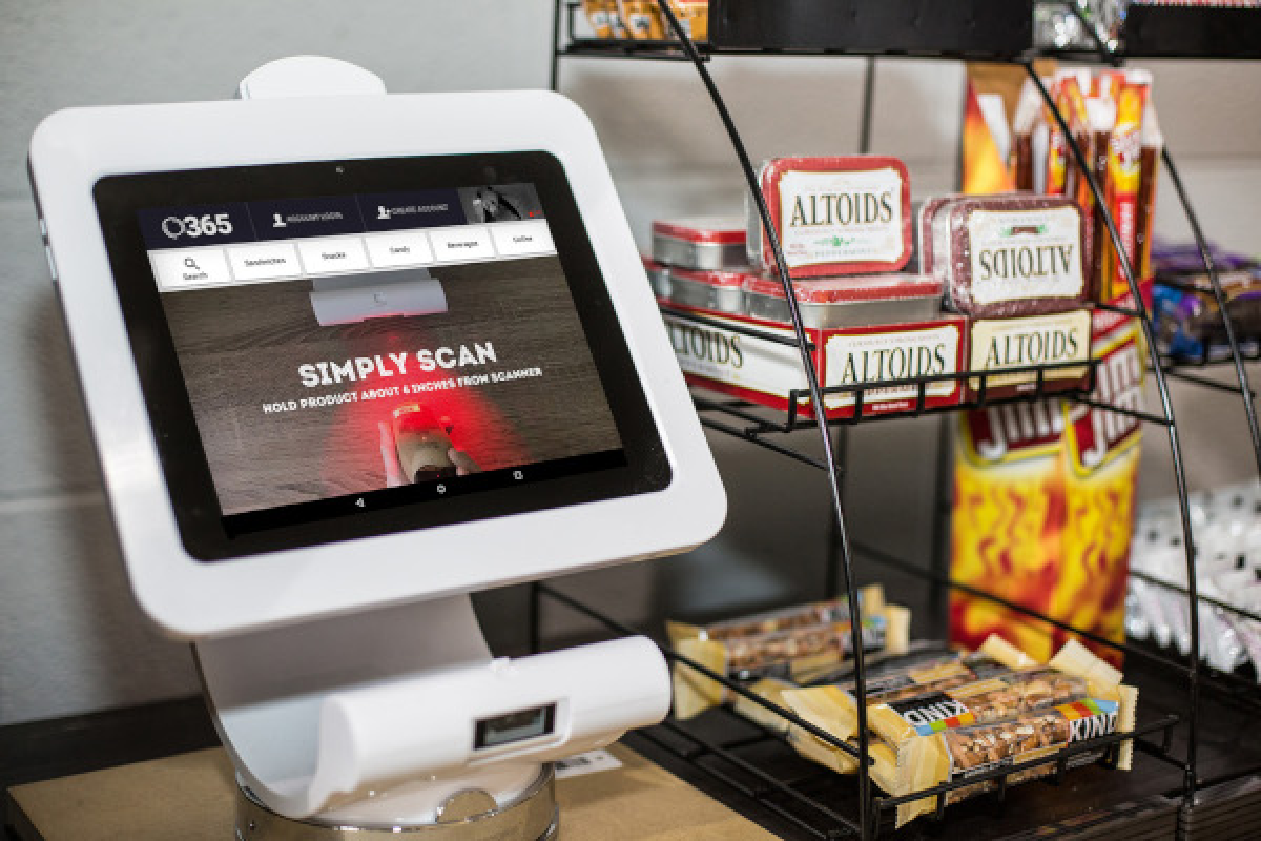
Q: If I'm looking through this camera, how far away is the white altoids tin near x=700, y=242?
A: 49.2 inches.
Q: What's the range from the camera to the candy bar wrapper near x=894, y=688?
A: 49.9 inches.
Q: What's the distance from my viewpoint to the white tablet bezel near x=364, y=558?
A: 38.8 inches.
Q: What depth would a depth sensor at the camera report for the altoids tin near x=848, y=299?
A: 46.1 inches.
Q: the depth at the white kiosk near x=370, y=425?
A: 40.0 inches.
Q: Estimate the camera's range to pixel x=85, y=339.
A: 38.0 inches.
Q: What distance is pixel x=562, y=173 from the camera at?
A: 43.5 inches.
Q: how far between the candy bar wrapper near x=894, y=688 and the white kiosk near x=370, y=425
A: 15.5 inches.
